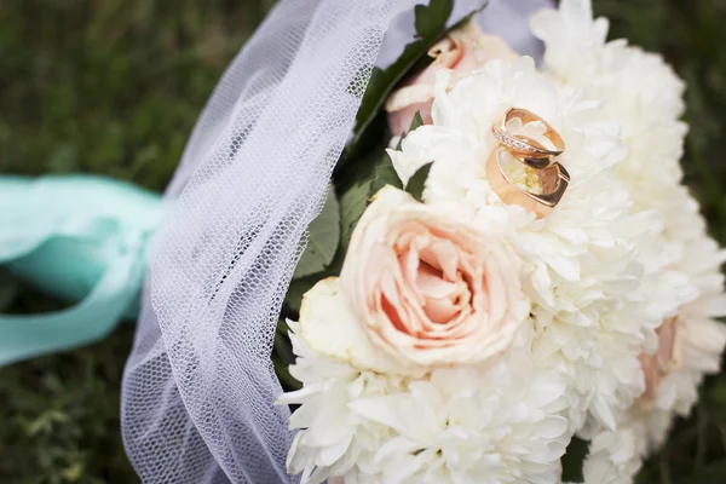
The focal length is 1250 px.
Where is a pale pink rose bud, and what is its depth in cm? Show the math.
Pixel: (430, 283)
Edges: (355, 232), (510, 339)
Apparent size = sqrt((510 - 355)^2 + (339 - 232)^2) = 188 px
Physical size: about 5.1 cm
Distance = focal length * physical size / apparent size = 1250 * 5.1 / 188 = 33.9 cm
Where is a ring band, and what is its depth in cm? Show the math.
Pixel: (522, 196)
Edges: (487, 173), (562, 195)
Apparent size = sqrt((562 - 487)^2 + (195 - 173)^2) = 78 px
Physical size: about 2.2 cm
Distance = focal length * physical size / apparent size = 1250 * 2.2 / 78 = 35.3 cm
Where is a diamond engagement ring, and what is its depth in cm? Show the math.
Pixel: (528, 143)
Edges: (502, 122), (557, 159)
Apparent size = sqrt((557 - 502)^2 + (159 - 122)^2) = 66 px
Physical size: about 1.9 cm
Distance = focal length * physical size / apparent size = 1250 * 1.9 / 66 = 36.0 cm
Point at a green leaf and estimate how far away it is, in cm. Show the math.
Pixel: (321, 238)
Edges: (309, 275), (334, 189)
Apparent size = sqrt((334 - 309)^2 + (275 - 189)^2) = 90 px
Physical size: about 2.8 cm
Distance = focal length * physical size / apparent size = 1250 * 2.8 / 90 = 38.9 cm
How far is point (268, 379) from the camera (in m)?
0.378
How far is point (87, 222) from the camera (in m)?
0.506
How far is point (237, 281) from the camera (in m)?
0.380
